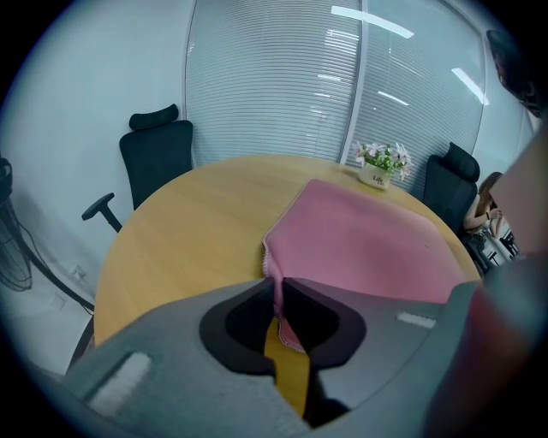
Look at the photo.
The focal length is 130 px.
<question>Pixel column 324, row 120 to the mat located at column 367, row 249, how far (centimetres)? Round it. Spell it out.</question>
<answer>Seventy-two centimetres</answer>
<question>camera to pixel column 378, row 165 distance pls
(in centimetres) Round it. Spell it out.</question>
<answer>Thirty-eight centimetres</answer>
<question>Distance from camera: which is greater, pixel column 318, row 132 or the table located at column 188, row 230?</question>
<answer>Pixel column 318, row 132</answer>
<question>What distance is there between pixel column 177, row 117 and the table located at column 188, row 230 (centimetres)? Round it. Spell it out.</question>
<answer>One hundred two centimetres</answer>
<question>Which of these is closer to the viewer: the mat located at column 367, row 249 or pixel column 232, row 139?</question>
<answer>The mat located at column 367, row 249</answer>
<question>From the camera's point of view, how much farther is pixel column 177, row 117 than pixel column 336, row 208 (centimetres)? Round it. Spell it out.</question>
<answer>Thirty-eight centimetres</answer>
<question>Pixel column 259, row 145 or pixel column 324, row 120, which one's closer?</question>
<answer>Pixel column 324, row 120</answer>
